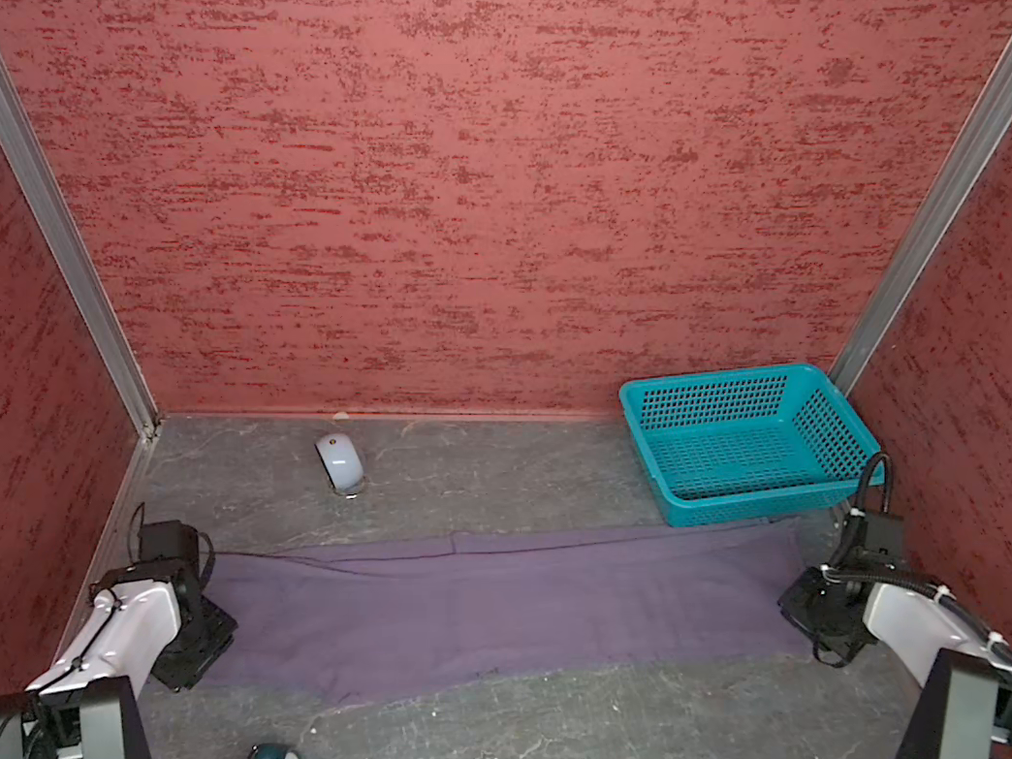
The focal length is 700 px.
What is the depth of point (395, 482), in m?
1.153
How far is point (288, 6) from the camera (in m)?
0.773
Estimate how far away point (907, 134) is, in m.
0.897
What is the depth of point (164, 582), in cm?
64.2
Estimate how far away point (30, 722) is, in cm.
47.5
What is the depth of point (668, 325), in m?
1.116
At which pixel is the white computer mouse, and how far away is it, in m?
(336, 451), 1.071 m
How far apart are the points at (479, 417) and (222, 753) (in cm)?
68.1
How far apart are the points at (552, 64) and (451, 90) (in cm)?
12.1
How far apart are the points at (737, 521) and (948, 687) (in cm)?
62.0
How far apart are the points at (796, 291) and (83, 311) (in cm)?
108.7
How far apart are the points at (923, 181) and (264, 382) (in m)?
1.030
